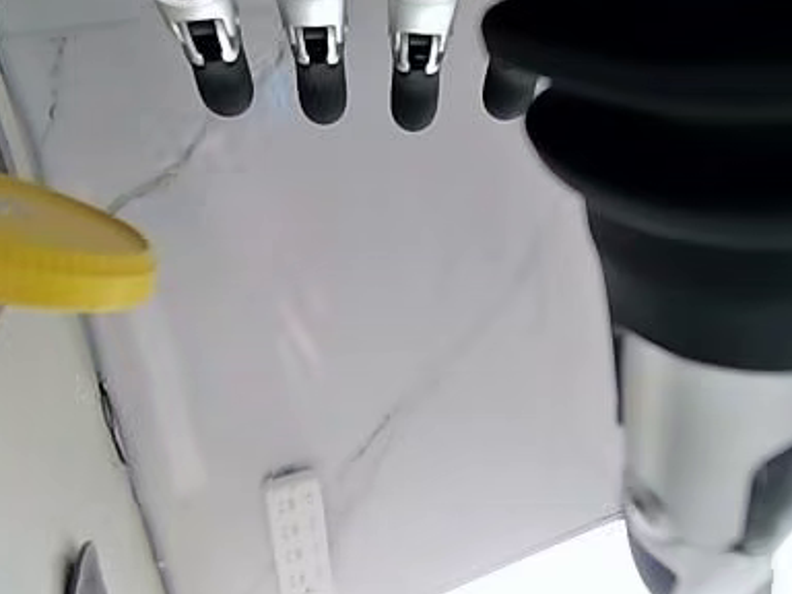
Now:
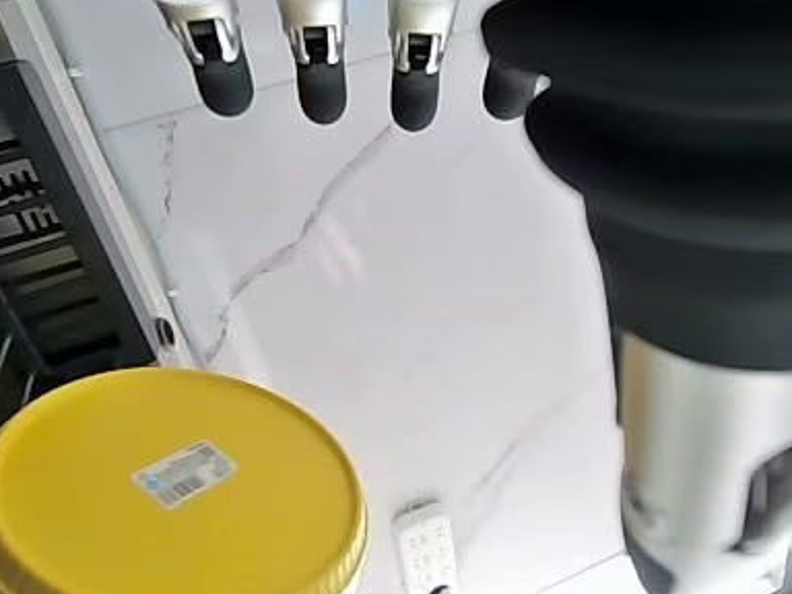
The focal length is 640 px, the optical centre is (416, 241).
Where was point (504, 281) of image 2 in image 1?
[377, 237]
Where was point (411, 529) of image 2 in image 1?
[280, 491]
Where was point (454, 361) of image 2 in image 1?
[329, 315]
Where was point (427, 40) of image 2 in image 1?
on the gripper
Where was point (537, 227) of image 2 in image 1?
[408, 188]
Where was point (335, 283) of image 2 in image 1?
[212, 215]
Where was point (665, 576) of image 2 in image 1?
on the gripper
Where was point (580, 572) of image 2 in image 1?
[466, 578]
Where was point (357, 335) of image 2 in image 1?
[232, 272]
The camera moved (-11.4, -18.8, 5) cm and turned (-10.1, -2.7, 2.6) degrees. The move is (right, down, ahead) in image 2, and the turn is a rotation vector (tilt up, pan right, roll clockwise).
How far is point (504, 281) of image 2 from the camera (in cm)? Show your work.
Match in image 1: (377, 237)
Lens distortion: small
With the camera's turn undone = (377, 237) rotated by (10.1, 2.7, -2.6) degrees = (404, 124)
Disparity in y = 124 - 281 = -157 px
Pixels from centre = 124 - 241 = -117 px
Depth = (focal length · move down - pixels from centre · move ahead) / disparity = (640 · (-18.8) - (-117) · 5) / (-157) = (-12032 - (-585)) / (-157) = -11447 / (-157) = 72.9 cm
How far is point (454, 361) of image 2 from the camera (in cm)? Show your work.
Match in image 1: (329, 315)
Lens distortion: small
With the camera's turn undone = (329, 315) rotated by (10.1, 2.7, -2.6) degrees = (361, 205)
Disparity in y = 205 - 361 = -156 px
Pixels from centre = 205 - 241 = -36 px
Depth = (focal length · move down - pixels from centre · move ahead) / disparity = (640 · (-18.8) - (-36) · 5) / (-156) = (-12032 - (-180)) / (-156) = -11852 / (-156) = 76.0 cm
